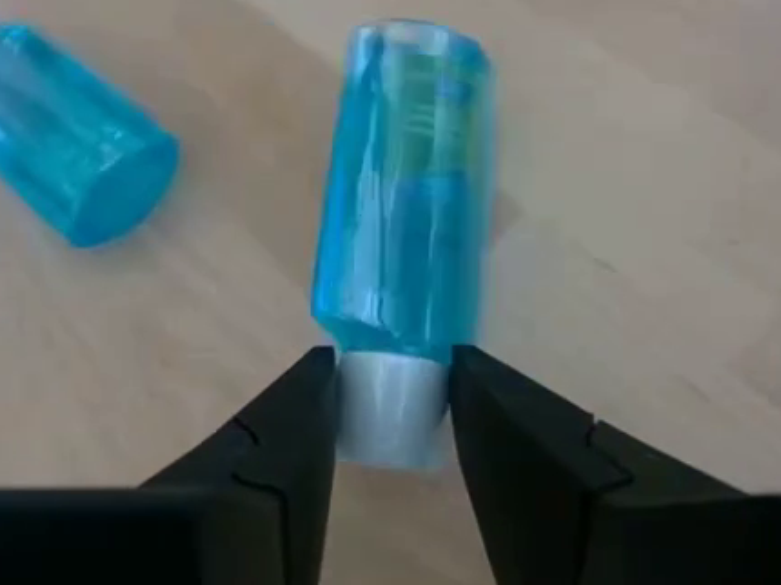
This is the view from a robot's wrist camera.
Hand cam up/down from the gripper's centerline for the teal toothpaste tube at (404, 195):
up
